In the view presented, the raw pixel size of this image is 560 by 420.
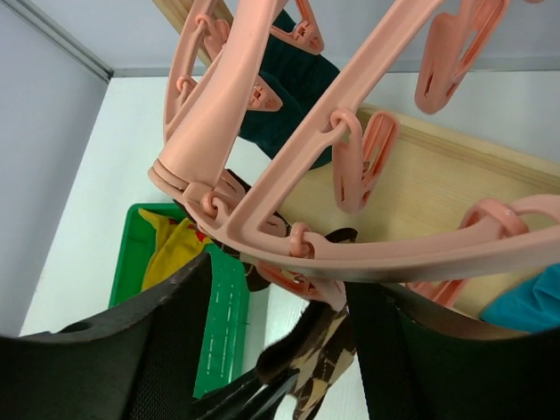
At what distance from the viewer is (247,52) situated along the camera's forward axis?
15.2cm

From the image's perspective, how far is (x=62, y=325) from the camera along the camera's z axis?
686 millimetres

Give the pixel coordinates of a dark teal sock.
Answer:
(291, 95)

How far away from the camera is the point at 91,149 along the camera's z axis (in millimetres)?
794

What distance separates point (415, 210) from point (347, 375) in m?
0.260

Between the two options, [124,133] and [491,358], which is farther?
[124,133]

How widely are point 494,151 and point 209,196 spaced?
438 millimetres

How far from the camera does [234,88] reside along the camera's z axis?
157 mm

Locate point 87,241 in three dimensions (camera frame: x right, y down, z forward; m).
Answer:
(-0.402, 0.066, 0.723)

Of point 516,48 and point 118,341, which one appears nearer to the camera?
point 118,341

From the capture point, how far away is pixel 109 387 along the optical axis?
60 millimetres

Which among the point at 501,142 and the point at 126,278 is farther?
the point at 126,278

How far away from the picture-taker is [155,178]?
175mm

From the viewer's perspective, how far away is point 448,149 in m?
0.505

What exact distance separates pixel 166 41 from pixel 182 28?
1.669ft

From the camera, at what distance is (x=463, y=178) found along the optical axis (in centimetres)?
50.6

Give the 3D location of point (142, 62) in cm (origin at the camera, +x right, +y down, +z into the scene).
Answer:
(-32.1, -34.3, 80.6)

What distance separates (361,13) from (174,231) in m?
0.459
